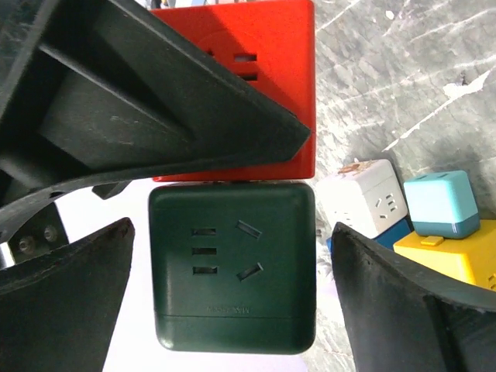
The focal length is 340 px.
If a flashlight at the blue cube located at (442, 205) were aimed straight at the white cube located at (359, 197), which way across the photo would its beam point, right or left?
left
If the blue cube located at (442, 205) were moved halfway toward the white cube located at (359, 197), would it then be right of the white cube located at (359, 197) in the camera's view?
yes
